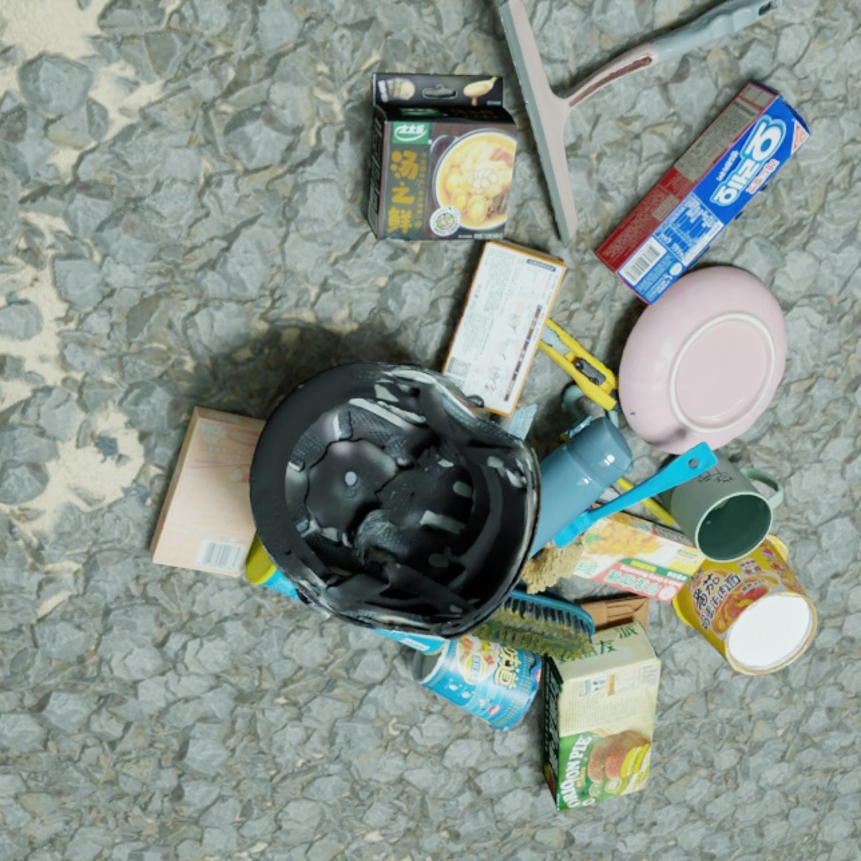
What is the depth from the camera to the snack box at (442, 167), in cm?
101.7
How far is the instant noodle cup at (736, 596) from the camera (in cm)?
133.7
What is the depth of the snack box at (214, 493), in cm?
112.3
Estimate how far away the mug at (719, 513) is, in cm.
124.9
